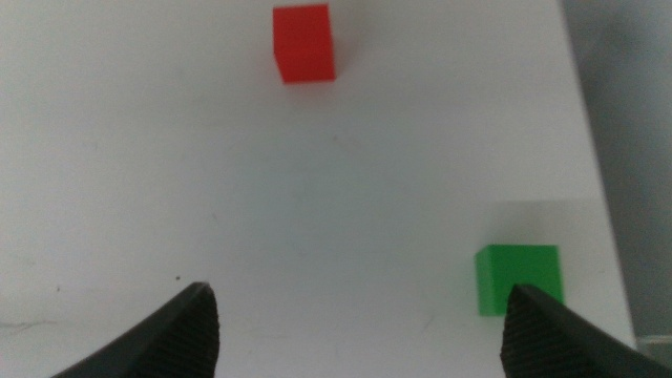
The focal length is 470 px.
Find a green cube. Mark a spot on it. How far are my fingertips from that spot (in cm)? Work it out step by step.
Where the fingertips would meet: pixel (358, 319), depth ≈ 11.9 cm
Green cube: pixel (509, 264), depth ≈ 34.1 cm
Ahead = object depth - fingertip depth = 34.1 - 11.9 = 22.2 cm
Right of the fingertips ≈ 12.2 cm
Down from the fingertips ≈ 2.0 cm
Distance = √(ahead² + right² + down²) = √(22.2² + 12.2² + 2.0²) = 25.4 cm
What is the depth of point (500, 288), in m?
0.339
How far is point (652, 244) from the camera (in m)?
0.565
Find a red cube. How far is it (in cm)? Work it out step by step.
Position in the image: (301, 27)
Edge pixels: (274, 46), (332, 41)
Size in pixels = √((332 - 274)² + (46 - 41)²) = 58 px
Physical size ≈ 5.0 cm
Depth = focal length × physical size / size in pixels = 470 × 5.0 / 58 = 40.5 cm
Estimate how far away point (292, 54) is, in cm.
41.2
